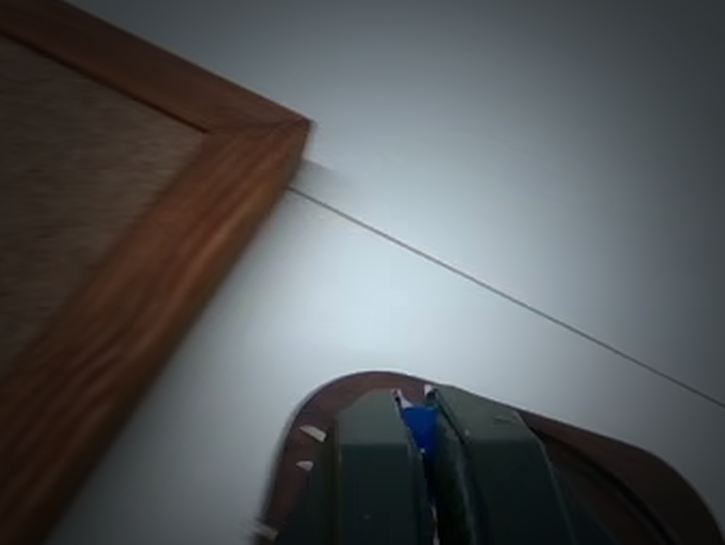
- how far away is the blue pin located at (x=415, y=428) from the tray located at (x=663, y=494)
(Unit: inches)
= 4.0
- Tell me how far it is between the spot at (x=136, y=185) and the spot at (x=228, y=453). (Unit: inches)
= 2.4
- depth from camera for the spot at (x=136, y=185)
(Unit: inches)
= 7.0
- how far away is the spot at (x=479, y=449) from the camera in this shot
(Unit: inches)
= 3.0
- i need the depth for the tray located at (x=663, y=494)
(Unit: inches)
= 6.6
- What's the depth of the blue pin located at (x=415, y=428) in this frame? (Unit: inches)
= 3.4
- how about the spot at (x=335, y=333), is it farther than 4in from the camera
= Yes
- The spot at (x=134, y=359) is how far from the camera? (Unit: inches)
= 5.8
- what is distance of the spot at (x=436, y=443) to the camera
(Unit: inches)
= 3.3
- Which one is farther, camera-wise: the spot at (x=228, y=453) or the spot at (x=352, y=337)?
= spot at (x=352, y=337)
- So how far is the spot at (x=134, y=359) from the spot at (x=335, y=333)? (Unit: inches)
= 2.0
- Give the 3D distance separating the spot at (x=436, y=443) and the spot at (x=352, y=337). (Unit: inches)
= 3.9
